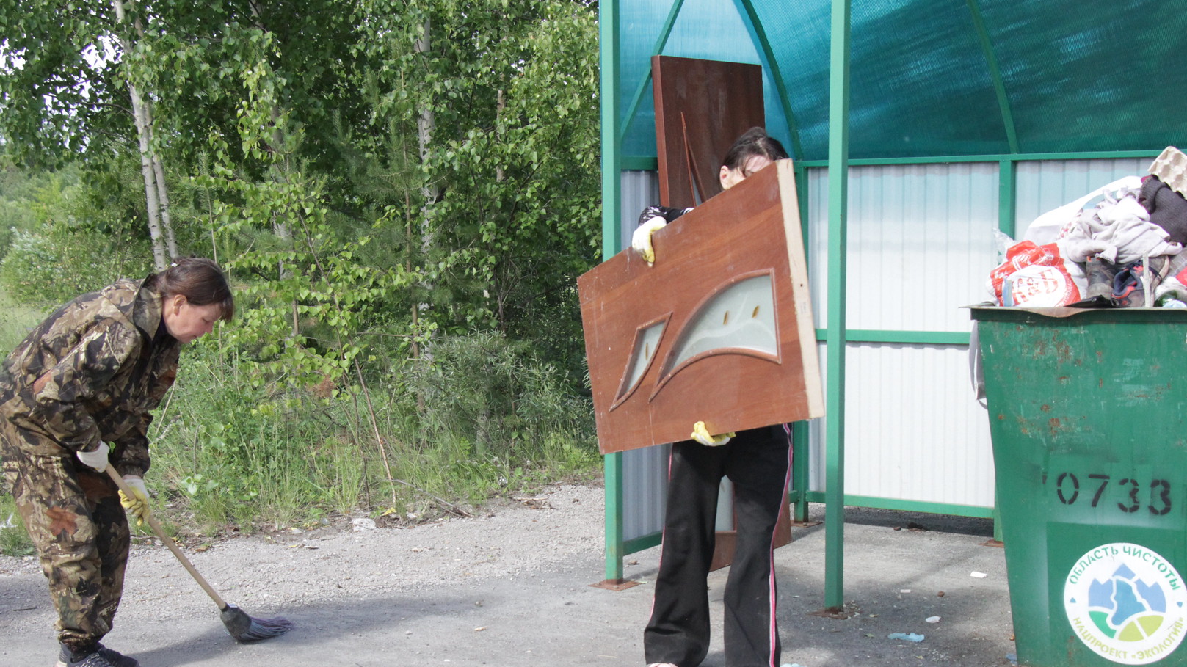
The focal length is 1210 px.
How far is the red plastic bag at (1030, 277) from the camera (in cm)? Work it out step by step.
Edge pixels: (990, 282), (1075, 283)
Physical span: about 28.5 cm
Span in pixels = sqrt((1075 - 990)^2 + (283 - 282)^2) = 85 px
Distance = focal length * physical span / span in pixels = 1210 * 28.5 / 85 = 405.7 cm
